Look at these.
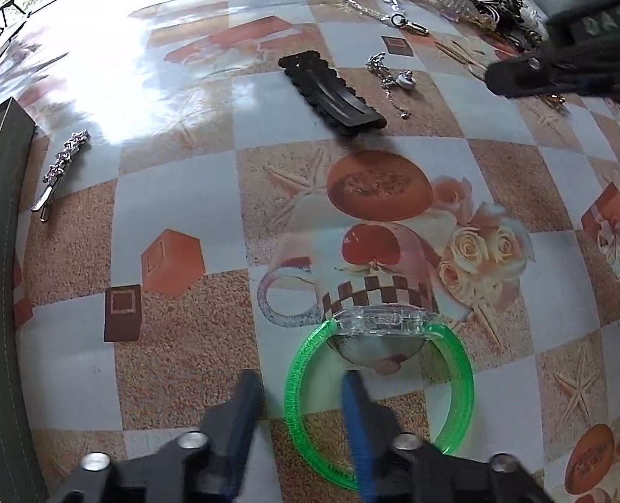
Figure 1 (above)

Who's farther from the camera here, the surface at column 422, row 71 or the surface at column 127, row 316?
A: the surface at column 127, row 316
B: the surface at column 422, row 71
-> B
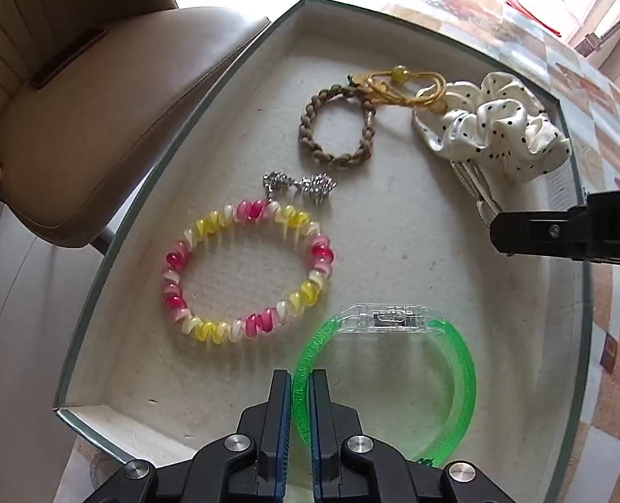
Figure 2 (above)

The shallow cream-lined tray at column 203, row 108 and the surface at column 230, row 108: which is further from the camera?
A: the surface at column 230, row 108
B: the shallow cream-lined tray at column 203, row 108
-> A
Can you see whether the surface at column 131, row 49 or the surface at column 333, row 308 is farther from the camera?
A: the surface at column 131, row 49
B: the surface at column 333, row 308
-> A
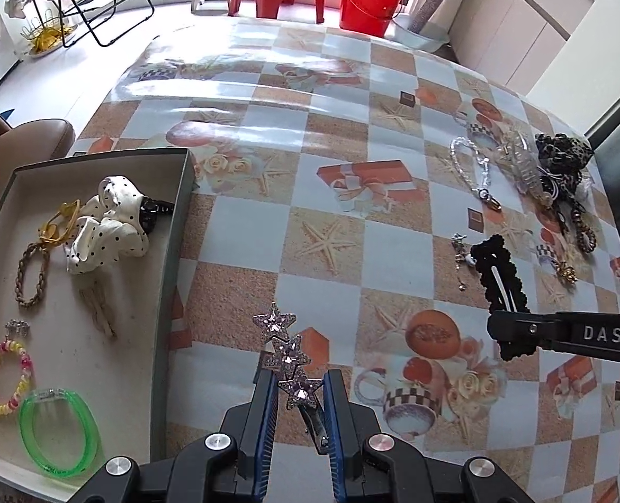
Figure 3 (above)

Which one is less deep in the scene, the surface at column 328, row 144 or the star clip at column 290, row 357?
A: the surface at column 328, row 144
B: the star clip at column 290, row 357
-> B
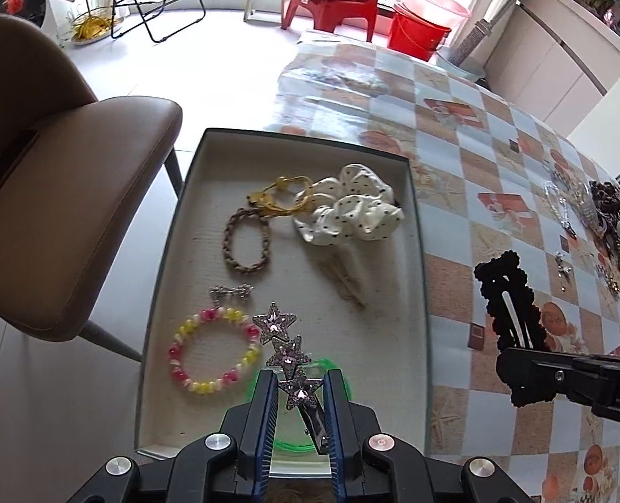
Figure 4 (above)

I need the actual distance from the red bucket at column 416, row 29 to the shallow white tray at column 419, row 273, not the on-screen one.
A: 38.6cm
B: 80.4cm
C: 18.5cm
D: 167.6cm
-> D
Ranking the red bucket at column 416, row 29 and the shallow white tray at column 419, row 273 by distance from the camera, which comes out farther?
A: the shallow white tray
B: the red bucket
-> B
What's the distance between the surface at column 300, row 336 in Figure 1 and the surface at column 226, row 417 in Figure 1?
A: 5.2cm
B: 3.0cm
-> A
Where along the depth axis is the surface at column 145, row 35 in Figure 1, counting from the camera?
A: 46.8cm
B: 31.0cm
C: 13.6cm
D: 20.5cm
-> D
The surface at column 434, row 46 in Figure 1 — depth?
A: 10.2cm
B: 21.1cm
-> B
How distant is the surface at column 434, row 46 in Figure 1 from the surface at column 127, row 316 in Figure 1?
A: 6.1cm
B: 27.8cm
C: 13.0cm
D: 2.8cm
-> B
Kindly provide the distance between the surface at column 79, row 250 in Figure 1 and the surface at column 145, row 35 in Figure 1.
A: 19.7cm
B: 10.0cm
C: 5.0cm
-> A
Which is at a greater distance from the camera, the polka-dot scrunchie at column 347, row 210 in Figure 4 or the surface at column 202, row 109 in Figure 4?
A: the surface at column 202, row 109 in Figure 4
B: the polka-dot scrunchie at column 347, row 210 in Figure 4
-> A
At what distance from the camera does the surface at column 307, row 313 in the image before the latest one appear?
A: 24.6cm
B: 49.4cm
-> A
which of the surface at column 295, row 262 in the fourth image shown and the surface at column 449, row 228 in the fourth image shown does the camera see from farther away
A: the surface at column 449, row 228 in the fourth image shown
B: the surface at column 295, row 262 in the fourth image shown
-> A
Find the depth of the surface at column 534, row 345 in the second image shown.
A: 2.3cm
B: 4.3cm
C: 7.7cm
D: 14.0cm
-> D
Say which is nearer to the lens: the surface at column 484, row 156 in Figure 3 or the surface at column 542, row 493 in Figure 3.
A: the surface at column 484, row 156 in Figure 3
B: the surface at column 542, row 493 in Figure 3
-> B
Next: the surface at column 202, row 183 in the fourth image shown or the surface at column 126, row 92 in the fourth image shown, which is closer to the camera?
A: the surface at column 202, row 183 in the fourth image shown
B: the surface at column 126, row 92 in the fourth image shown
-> A
